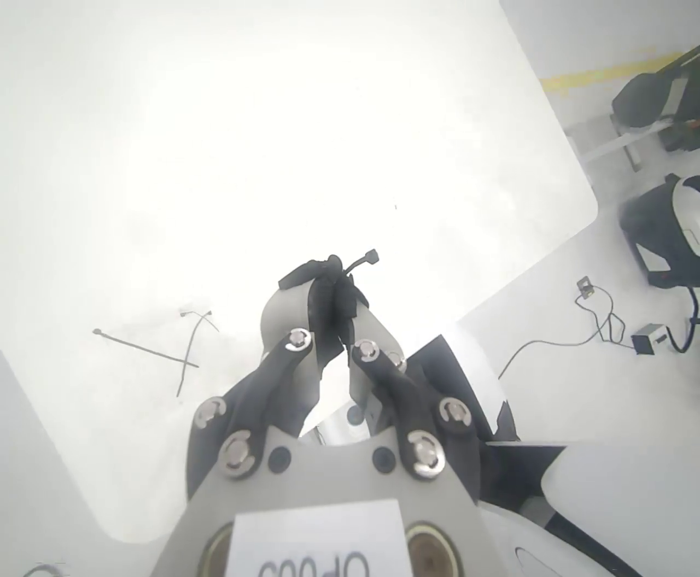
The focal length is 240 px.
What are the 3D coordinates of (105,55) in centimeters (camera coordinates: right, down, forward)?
(-28.0, -28.0, 29.5)

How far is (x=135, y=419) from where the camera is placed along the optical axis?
255mm

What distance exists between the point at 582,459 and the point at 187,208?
68.1 centimetres

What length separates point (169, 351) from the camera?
27.2 cm

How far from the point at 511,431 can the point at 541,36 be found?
2712 millimetres

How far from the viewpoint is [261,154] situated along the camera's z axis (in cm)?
33.7

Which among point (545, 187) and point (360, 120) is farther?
point (545, 187)

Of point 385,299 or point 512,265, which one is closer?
point 385,299

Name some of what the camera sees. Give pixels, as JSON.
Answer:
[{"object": "black zip tie", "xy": [365, 259]}, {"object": "small box", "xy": [649, 333]}]

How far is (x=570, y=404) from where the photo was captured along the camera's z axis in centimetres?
141.2

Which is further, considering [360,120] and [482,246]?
[482,246]

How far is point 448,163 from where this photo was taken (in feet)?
1.46

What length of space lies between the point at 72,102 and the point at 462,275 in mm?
568

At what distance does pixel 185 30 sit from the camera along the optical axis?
32.9cm

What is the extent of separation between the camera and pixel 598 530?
30.9cm

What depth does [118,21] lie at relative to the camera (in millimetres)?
305

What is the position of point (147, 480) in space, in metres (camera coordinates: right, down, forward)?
(-0.195, 0.199, 0.251)

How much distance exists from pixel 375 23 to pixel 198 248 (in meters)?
0.51
